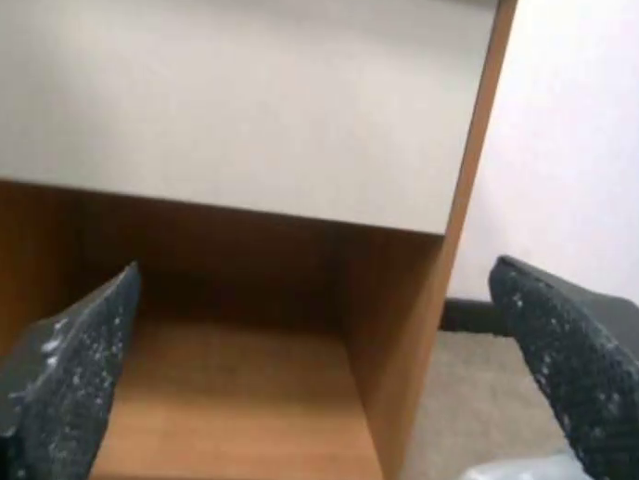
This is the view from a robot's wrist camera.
Estimate how far point (460,126) lies from point (196,433) in the physical scene.
A) 23.1 cm
B) 47.3 cm
C) 33.0 cm
D) 67.6 cm

C

Estimate how far point (171,372) lies from point (240,330) in the physical scene.
A) 5.9 cm
B) 10.3 cm

B

Estimate how far point (480,21) lies from point (251,94) in the physical scene.
A) 16.9 cm
B) 32.6 cm

A

distance from camera to point (480,21)?
A) 15.2 cm
B) 6.9 cm
C) 33.3 cm

C

Which has the larger depth value, point (240,330) or point (196,433)?
A) point (196,433)
B) point (240,330)

B

Work out how far point (171,372) is from the camera's viewpoint.
A) 25.3 cm
B) 49.7 cm

B

Point (459,430) vs point (460,126): how much deeper into the scene is the first?
A) 23.3 cm
B) 15.2 cm

A

